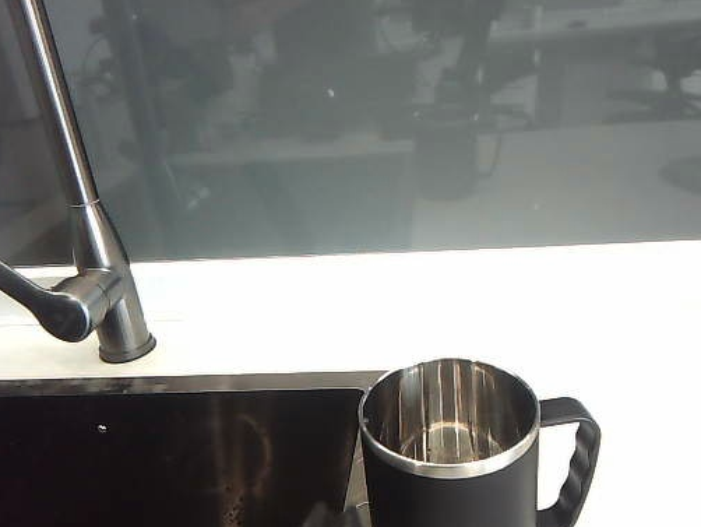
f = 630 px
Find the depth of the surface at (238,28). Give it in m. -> 0.543 m.
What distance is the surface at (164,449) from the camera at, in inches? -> 20.3 in.
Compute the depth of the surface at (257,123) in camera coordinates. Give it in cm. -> That's 57.5 cm.
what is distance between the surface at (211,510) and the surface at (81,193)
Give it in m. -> 0.271 m or so.
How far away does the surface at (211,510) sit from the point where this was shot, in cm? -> The depth is 45.9 cm.
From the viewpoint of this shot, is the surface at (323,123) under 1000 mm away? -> yes
